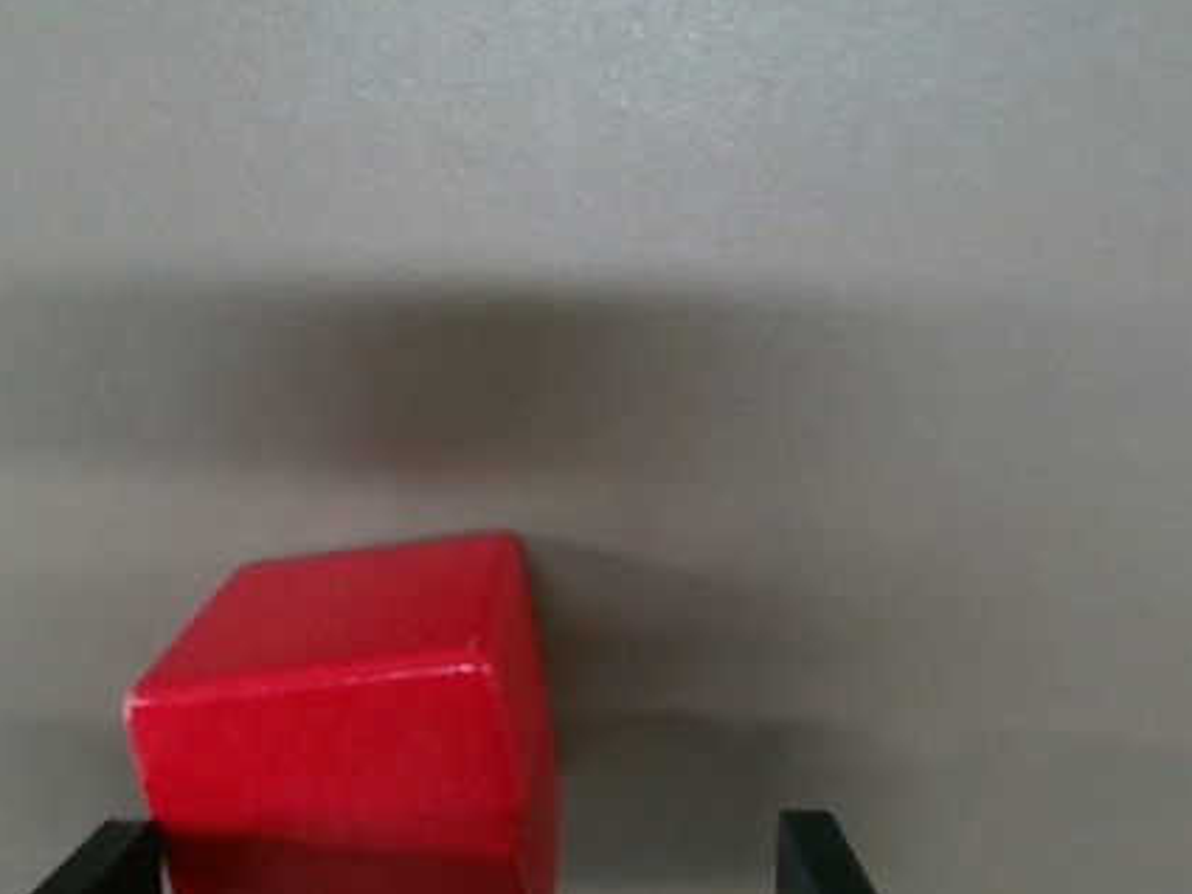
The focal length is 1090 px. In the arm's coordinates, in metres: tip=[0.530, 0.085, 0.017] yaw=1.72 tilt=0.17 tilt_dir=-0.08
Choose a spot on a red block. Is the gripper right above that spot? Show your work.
Red block: at (350, 768)
Spot straight below the gripper: (471, 840)
Error right in the picture ≈ -0.014 m
Error up in the picture ≈ 0.022 m
Picture right, in the arm's axes = (cos(yaw), sin(yaw)) = (cos(1.72), sin(1.72)) = (-0.149, 0.989)
Picture up, in the arm's axes = (-sin(yaw), cos(yaw)) = (-0.989, -0.149)
Move = error right · picture right + error up · picture up = -0.014 · (-0.149, 0.989) + 0.022 · (-0.989, -0.149) = (-0.020, -0.017) m
Target = tip + move = (0.530, 0.085) + (-0.020, -0.017) = (0.510, 0.068) m
Length of the move = √((-0.020)² + (-0.017)²) = 0.026 m
Lined up (within 0.02 m)? 0.026 ≥ 0.02, so no
